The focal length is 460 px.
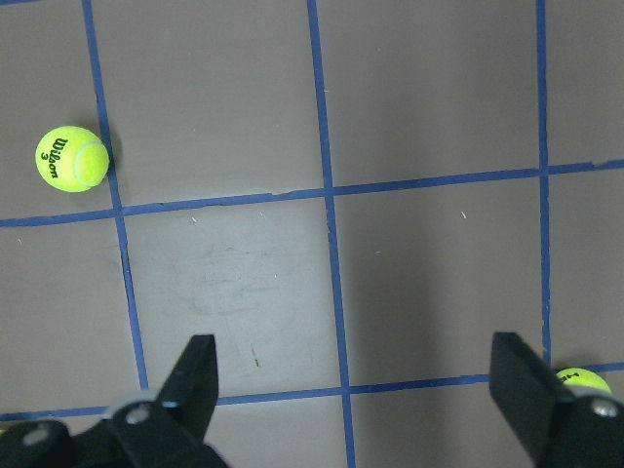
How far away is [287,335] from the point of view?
0.532 meters

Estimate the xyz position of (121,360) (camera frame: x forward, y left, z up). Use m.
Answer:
(0.537, 0.234, -0.151)

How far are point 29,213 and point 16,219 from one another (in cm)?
1.8

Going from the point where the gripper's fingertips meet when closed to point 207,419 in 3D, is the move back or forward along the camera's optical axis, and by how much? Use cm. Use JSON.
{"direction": "back", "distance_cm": 2.6}

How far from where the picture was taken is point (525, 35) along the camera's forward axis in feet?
1.586

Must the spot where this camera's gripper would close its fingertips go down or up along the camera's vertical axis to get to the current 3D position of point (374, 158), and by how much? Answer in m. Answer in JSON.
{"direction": "up", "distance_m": 0.120}

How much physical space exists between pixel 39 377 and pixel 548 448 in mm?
606

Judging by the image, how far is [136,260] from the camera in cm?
52.0

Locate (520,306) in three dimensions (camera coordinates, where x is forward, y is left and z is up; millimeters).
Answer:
(525, -230, -86)

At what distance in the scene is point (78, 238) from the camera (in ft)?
1.696

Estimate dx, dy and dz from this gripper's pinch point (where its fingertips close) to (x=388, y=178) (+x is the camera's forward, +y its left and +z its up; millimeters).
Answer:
(346, -64, 98)

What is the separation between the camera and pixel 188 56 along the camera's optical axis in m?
0.488

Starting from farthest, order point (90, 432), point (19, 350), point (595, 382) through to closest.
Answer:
point (19, 350) → point (595, 382) → point (90, 432)

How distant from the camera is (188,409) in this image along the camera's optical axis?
11.5cm

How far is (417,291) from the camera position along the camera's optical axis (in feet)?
1.717

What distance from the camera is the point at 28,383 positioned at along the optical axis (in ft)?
1.779

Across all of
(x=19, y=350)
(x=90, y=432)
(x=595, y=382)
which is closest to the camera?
(x=90, y=432)

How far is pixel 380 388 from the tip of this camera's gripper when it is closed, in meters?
0.413

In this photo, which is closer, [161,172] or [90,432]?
[90,432]

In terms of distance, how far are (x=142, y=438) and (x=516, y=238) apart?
0.496m

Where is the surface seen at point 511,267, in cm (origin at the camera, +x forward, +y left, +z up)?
(51.9, -21.7, -4.0)

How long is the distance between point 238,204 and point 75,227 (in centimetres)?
18.7

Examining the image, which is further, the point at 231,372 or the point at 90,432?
the point at 231,372

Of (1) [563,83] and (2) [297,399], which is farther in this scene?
(2) [297,399]

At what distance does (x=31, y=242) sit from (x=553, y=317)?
604mm

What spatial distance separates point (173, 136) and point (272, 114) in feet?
0.368

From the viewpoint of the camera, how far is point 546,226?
512mm
